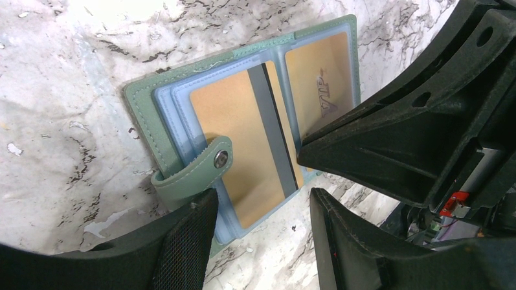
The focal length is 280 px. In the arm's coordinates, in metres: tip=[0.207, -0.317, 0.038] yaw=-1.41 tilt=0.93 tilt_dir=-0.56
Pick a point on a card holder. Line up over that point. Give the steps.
Card holder: pixel (258, 96)
Going straight down, the gripper lands at: (243, 185)
Error right in the picture ≈ 0.011 m
Error up in the picture ≈ 0.050 m
Picture right, in the arm's axes = (cos(yaw), sin(yaw)) = (cos(-1.41), sin(-1.41)) = (0.160, -0.987)
Picture up, in the arm's axes = (-sin(yaw), cos(yaw)) = (0.987, 0.160)
Move = error right * picture right + error up * picture up = 0.011 * (0.160, -0.987) + 0.050 * (0.987, 0.160) = (0.051, -0.003) m
Target = tip + move = (0.207, -0.317) + (0.051, -0.003) = (0.258, -0.320) m
Length of the move = sqrt(0.051^2 + (-0.003)^2) = 0.051 m
Lined up before moving (within 0.02 m)? 0.051 >= 0.02, so no
